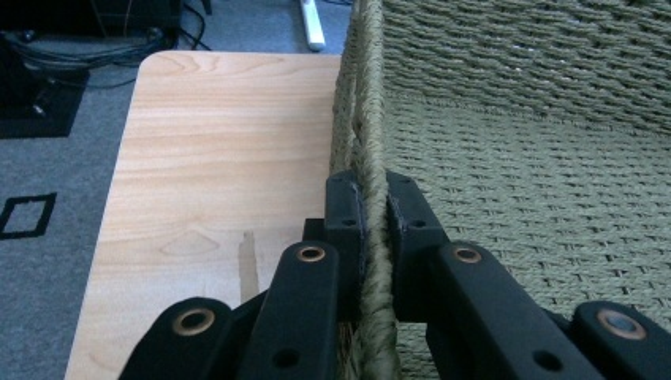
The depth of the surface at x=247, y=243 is 201 millimeters.
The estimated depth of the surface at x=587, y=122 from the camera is 304 millimeters.
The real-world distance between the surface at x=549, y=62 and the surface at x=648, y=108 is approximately 108 millimeters.
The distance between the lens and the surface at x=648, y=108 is 295 millimeters.
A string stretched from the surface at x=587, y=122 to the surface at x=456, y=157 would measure 145 millimeters.
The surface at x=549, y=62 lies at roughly 270 millimeters from the camera.
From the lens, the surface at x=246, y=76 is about 294 millimeters away.
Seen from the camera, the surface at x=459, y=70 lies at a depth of 283 millimeters.
